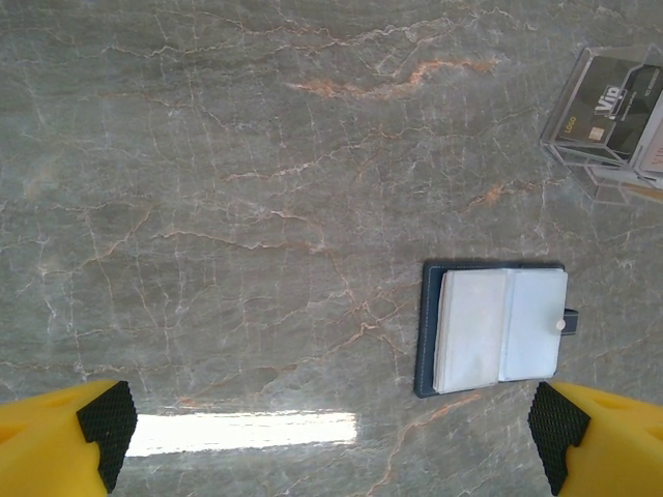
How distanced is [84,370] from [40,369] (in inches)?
0.77

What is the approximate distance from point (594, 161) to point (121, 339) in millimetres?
376

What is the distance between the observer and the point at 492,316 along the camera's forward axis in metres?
0.33

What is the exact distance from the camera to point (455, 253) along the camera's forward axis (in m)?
0.32

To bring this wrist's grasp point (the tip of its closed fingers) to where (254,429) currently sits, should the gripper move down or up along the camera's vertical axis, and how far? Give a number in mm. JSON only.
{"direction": "down", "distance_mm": 80}

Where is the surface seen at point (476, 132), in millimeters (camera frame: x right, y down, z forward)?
(116, -91, 316)

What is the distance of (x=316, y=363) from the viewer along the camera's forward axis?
0.27 meters

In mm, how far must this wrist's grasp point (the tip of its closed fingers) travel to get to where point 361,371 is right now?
204

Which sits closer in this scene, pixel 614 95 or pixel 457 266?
pixel 457 266

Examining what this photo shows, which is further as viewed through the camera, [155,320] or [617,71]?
[617,71]

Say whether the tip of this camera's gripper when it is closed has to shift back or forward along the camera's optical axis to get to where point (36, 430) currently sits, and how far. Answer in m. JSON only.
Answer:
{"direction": "back", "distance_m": 0.026}

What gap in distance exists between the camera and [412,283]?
0.30 metres

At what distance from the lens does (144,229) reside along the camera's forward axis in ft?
0.73

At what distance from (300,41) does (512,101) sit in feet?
0.61

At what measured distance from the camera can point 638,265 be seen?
16.84 inches

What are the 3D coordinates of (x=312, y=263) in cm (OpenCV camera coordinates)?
(-0.9, 0.9, 26.6)

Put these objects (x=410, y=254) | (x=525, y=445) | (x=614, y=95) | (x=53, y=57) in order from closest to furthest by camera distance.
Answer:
(x=53, y=57) → (x=410, y=254) → (x=614, y=95) → (x=525, y=445)

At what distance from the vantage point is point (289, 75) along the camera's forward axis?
249mm

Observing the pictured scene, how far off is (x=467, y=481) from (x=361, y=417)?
0.13m

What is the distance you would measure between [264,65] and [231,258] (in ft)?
0.38

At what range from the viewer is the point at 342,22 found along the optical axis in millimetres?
261

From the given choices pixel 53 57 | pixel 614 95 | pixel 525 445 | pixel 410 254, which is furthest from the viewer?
pixel 525 445

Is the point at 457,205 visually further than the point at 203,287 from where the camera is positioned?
Yes

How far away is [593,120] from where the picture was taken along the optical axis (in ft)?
1.12

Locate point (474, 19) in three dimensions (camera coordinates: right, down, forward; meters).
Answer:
(0.112, -0.175, 0.306)

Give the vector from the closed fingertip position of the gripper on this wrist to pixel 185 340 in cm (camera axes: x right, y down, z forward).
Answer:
(-8.3, 1.8, 14.3)

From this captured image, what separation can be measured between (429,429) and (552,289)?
0.16 meters
